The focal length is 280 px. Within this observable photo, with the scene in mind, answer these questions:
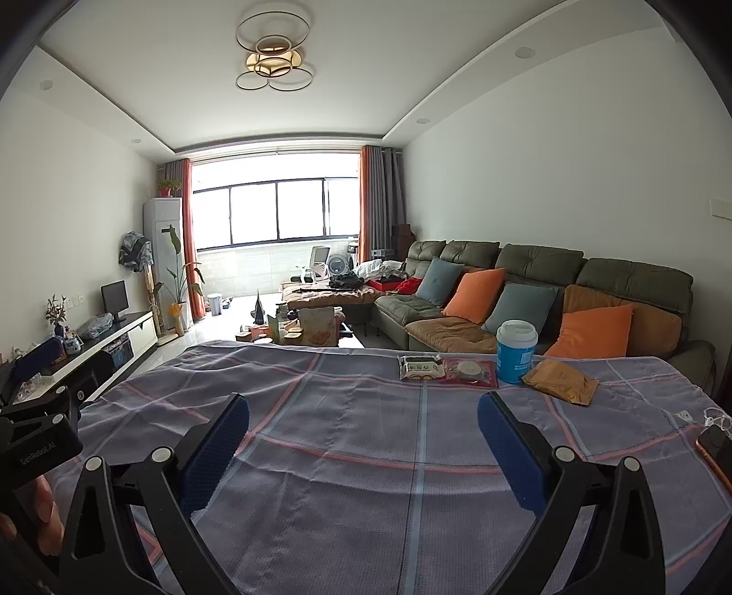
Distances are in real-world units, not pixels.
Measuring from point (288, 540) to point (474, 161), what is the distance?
9.165 feet

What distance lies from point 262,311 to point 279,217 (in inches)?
116.83

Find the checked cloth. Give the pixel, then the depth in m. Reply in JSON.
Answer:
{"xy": [347, 458], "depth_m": 0.236}

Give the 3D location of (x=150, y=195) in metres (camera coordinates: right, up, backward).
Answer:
(-2.824, 1.612, -2.724)

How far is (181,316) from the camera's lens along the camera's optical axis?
9.447ft

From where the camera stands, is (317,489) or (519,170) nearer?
(317,489)

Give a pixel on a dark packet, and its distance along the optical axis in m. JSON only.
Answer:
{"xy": [421, 367], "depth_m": 0.390}

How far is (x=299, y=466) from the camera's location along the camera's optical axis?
0.224m

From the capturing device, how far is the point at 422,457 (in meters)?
0.232

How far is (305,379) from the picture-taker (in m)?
0.380

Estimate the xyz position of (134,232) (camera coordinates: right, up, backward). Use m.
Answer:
(-2.575, 0.940, -2.318)

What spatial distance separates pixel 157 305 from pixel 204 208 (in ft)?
6.632

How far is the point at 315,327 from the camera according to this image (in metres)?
1.242

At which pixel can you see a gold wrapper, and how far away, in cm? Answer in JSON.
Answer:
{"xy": [560, 381], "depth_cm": 31.2}

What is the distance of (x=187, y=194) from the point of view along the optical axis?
2996mm

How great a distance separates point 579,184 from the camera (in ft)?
3.857

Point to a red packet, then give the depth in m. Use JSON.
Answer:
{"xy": [470, 371], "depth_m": 0.373}

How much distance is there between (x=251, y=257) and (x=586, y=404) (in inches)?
182.79

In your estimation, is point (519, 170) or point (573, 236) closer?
point (573, 236)

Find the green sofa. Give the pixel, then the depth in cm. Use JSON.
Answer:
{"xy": [540, 275], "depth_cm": 140.5}

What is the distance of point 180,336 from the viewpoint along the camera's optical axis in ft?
9.223

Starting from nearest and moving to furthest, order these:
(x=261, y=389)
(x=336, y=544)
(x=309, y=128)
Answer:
(x=336, y=544), (x=261, y=389), (x=309, y=128)

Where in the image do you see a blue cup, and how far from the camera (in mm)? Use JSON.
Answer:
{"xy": [516, 351], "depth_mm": 327}
